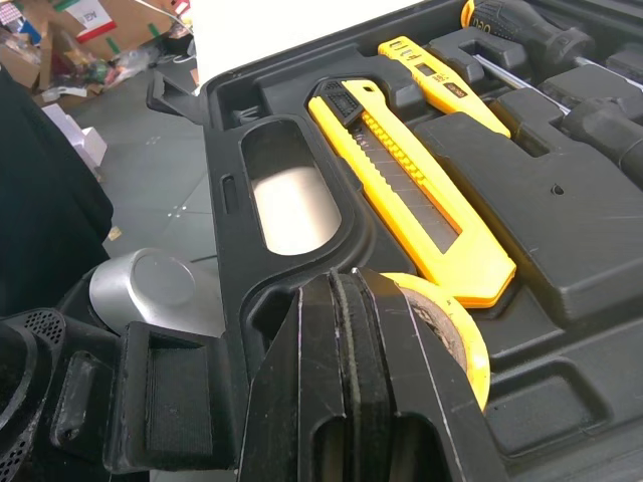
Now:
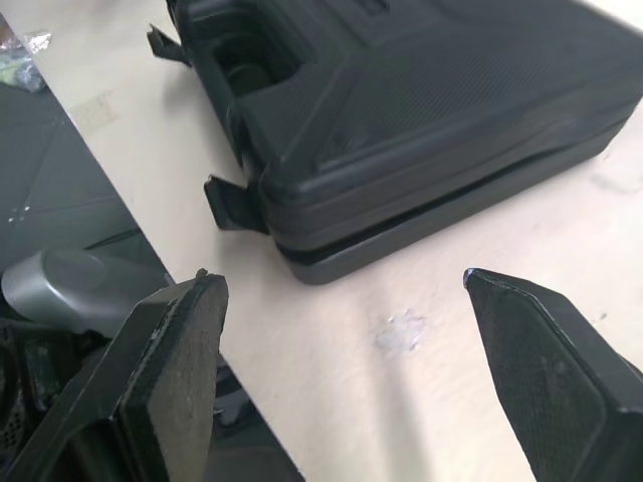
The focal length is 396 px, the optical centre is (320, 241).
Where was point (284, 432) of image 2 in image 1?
out of view
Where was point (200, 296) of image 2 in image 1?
on the gripper
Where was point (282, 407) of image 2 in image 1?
out of view
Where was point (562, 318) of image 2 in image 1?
on the gripper
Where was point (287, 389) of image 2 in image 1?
out of view
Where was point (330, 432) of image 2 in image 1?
out of view
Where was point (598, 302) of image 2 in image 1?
out of view
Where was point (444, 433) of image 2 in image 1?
out of view
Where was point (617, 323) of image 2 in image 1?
out of view
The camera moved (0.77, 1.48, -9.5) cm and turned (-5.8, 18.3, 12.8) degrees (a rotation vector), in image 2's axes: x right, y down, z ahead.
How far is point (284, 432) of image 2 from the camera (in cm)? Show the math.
In image 1: out of view, so can't triangulate
Depth by eye ≈ 15.8 cm
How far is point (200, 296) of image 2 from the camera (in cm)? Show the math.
In image 1: it moves with the camera, so can't triangulate
Depth by eye ≈ 8.0 cm
